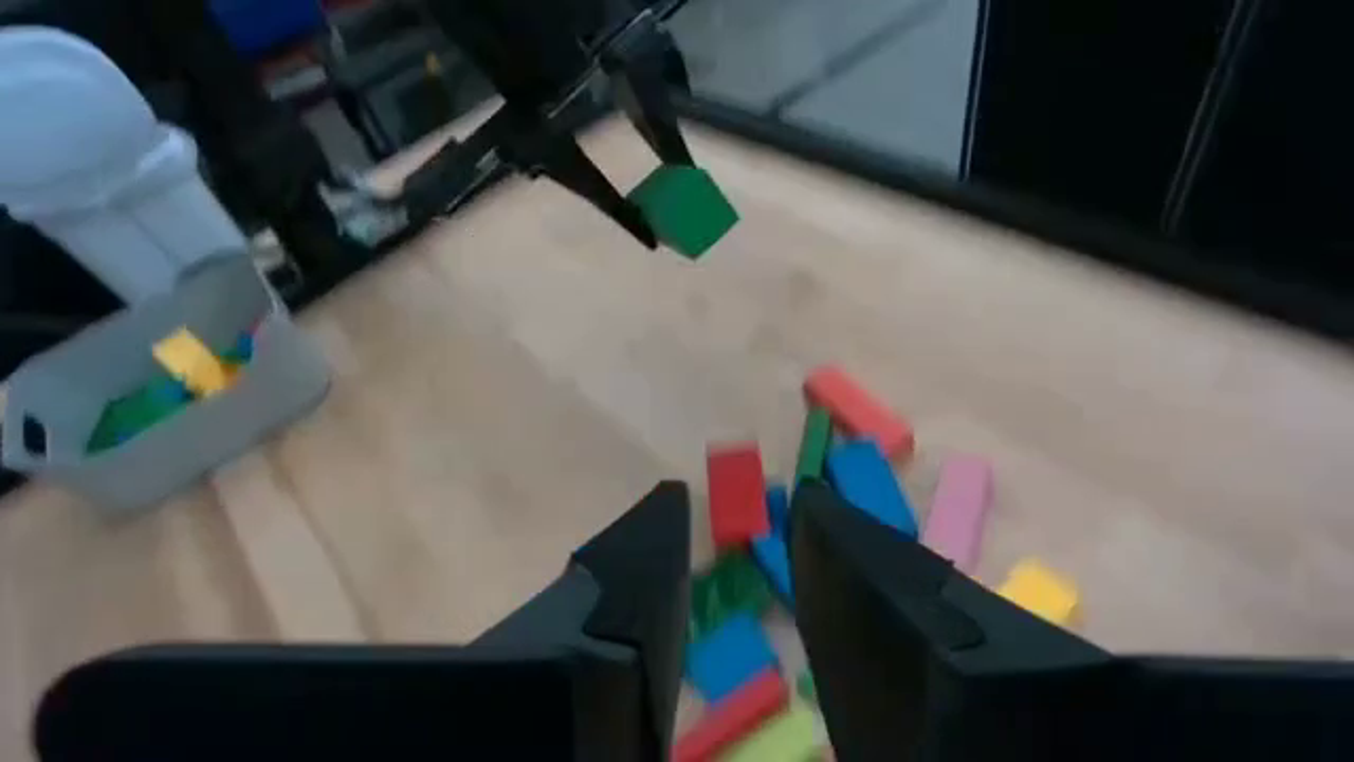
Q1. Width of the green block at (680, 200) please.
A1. approximately 3.4 cm

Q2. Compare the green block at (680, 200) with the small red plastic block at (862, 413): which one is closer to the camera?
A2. the green block

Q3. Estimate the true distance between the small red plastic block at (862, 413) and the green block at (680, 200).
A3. approximately 17.5 cm

